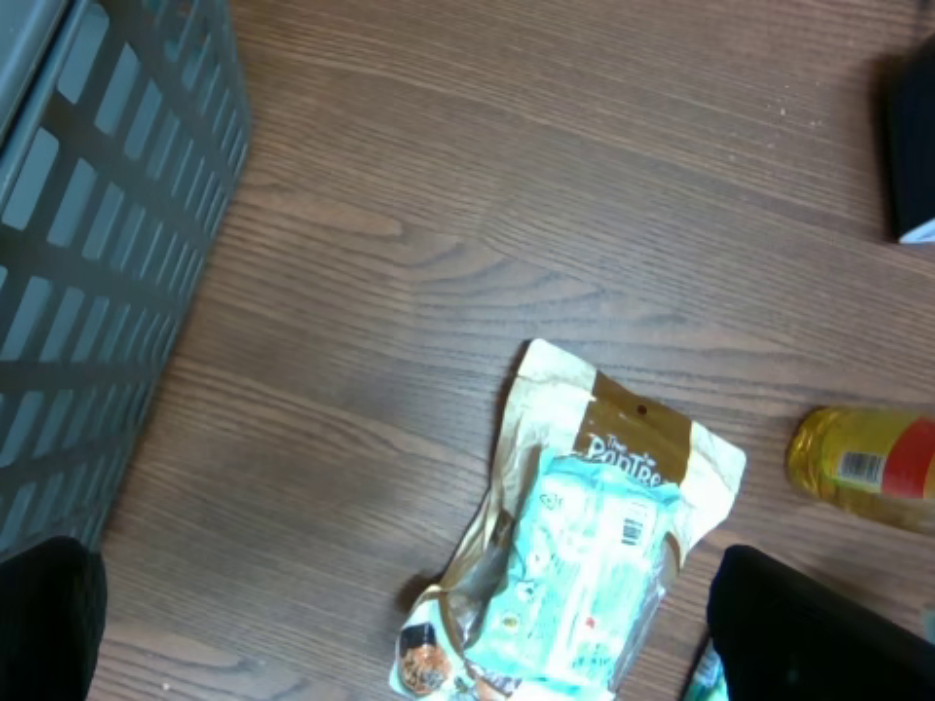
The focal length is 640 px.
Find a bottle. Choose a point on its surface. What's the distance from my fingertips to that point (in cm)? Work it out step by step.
Where the fingertips would meet: pixel (389, 576), depth: about 9.5 cm
Bottle: pixel (906, 468), depth: about 31.4 cm
Ahead = object depth - fingertip depth = 31.4 - 9.5 = 21.9 cm
Right of the fingertips: about 25.8 cm
Down from the fingertips: about 2.5 cm
Total distance = sqrt(ahead^2 + right^2 + down^2) = sqrt(21.9^2 + 25.8^2 + 2.5^2) = 33.9 cm
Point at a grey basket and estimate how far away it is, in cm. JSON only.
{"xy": [49, 244], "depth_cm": 18.9}
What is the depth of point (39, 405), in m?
0.224
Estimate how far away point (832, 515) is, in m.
0.392
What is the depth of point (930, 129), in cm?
36.2
